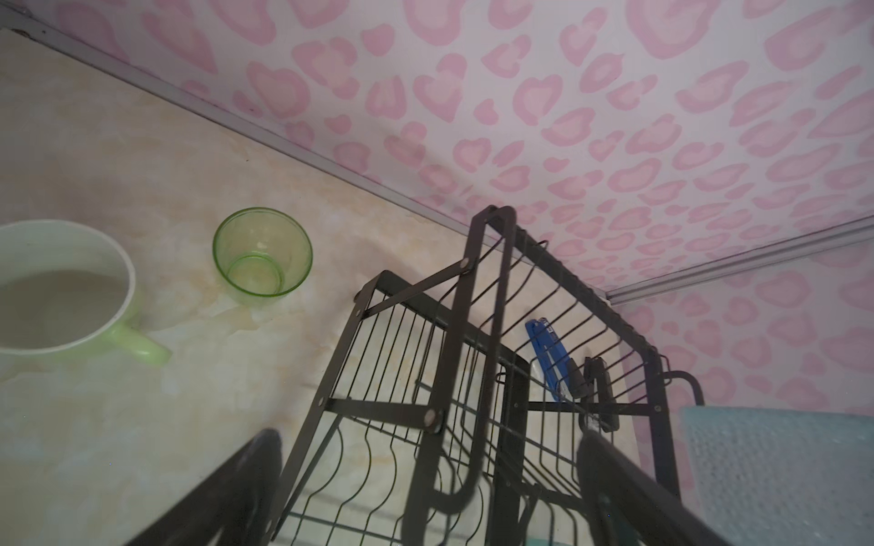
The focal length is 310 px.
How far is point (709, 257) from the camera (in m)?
0.68
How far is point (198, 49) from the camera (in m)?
0.35
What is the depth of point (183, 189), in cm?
34.3
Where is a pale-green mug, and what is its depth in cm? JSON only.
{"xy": [68, 275], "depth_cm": 26.0}
